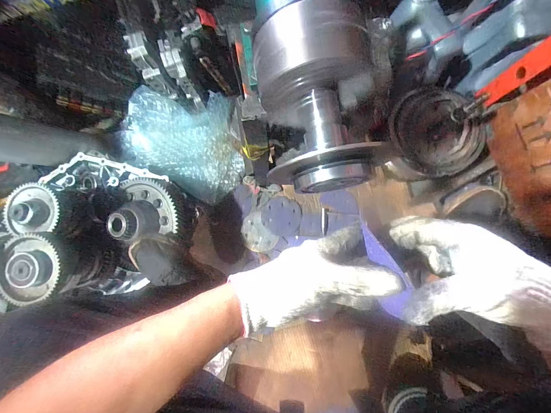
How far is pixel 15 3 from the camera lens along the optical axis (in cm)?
60.3

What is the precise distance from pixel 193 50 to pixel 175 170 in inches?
12.55

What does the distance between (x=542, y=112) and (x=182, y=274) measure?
780 mm

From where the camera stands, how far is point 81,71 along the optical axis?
79.4cm

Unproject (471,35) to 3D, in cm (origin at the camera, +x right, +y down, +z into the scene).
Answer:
(49.0, -42.7, 69.0)

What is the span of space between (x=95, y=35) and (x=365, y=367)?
121.2 centimetres

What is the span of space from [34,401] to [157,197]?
1.745ft

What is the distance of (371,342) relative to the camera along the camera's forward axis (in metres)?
0.779

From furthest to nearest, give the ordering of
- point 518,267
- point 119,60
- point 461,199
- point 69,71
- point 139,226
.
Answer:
point 119,60 → point 69,71 → point 139,226 → point 461,199 → point 518,267

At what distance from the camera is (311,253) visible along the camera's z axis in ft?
0.869

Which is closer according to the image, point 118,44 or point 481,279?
point 481,279

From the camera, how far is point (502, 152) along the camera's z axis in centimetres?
61.5

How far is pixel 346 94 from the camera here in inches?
11.38

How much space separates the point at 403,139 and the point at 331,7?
0.443 meters

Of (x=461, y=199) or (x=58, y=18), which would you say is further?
(x=58, y=18)

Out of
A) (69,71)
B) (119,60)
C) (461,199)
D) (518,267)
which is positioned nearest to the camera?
(518,267)

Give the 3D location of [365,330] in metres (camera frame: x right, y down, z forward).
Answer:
(0.254, 0.352, 0.783)

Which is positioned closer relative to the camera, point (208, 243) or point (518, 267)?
point (518, 267)

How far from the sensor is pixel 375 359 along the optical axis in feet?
2.533

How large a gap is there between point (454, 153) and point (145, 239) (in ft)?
2.396

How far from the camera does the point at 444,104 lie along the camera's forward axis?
24.89 inches

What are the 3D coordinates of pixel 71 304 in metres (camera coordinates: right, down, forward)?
(-0.494, 0.237, 0.668)

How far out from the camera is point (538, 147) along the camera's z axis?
0.536m
